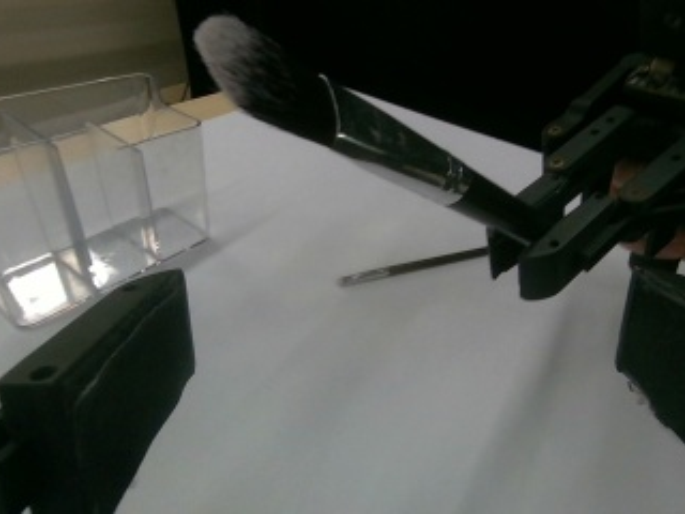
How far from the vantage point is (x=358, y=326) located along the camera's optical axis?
0.277 meters

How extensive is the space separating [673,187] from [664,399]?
0.107 metres

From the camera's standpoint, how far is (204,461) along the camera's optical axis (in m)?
0.204

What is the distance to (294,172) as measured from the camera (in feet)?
1.378

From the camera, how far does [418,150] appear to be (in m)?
0.100

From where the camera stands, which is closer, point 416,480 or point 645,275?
point 645,275

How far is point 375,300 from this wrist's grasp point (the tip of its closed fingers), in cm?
18.4

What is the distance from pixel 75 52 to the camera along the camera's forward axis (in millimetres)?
1361

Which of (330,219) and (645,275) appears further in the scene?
(330,219)

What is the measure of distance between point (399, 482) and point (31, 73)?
5.014 ft

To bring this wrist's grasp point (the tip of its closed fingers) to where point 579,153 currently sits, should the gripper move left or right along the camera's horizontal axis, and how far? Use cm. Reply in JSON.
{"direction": "right", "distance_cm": 7.9}

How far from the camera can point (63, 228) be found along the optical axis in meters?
0.242

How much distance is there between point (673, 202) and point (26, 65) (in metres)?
1.567

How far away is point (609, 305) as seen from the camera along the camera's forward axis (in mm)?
312

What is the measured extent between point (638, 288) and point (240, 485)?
17.6 cm

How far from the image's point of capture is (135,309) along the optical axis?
0.251 feet

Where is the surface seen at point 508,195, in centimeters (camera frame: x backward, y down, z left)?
(-13.2, -1.8, -4.8)

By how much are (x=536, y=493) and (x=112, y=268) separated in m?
0.254

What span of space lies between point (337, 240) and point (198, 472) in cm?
18.7

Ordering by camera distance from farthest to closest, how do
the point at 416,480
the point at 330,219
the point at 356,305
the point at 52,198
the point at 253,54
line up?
the point at 330,219 > the point at 356,305 > the point at 52,198 > the point at 416,480 > the point at 253,54

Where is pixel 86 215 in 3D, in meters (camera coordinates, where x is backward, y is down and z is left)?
(-0.248, -0.022, 0.135)

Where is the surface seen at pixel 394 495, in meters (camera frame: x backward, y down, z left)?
(-0.199, 0.103, -0.023)

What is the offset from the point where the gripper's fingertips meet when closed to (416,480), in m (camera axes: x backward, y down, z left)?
(-0.092, 0.092, -0.019)

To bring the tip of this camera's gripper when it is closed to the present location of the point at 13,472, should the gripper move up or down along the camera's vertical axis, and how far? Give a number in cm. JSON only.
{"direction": "down", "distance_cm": 1.9}

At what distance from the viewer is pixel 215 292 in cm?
28.9

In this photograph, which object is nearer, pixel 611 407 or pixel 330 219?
pixel 611 407

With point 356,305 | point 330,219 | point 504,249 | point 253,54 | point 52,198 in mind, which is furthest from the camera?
point 330,219
